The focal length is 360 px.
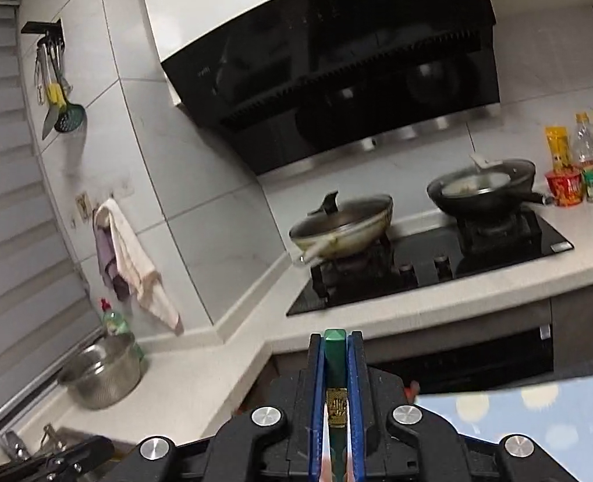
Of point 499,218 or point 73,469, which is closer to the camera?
point 73,469

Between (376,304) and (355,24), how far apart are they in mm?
696

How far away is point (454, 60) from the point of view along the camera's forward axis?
0.882m

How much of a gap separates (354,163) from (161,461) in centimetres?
126.2

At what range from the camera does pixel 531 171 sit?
2.599ft

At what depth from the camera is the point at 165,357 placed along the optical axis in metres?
0.976

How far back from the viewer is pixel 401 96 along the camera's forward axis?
1.014m

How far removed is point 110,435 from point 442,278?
0.867m

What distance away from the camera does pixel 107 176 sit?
0.889 m

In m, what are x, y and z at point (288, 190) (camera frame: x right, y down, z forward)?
(-0.032, -0.193, 1.367)

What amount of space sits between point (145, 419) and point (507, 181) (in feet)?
3.378

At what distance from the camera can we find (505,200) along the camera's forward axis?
0.784 metres

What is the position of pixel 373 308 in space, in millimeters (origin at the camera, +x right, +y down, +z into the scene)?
(176, 156, 810)

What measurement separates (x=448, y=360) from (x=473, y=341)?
0.251ft

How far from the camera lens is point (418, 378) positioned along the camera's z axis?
788mm

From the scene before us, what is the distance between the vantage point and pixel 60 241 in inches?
40.18

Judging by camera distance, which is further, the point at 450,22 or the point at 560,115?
the point at 560,115

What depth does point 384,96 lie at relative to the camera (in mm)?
1022

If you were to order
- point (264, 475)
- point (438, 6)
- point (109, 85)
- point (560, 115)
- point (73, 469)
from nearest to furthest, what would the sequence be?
point (264, 475), point (73, 469), point (438, 6), point (109, 85), point (560, 115)

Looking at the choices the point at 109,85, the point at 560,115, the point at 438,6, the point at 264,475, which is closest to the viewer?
the point at 264,475

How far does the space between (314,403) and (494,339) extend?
772 mm

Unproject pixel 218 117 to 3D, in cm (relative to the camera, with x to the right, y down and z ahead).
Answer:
(-23.6, -36.3, 101.0)
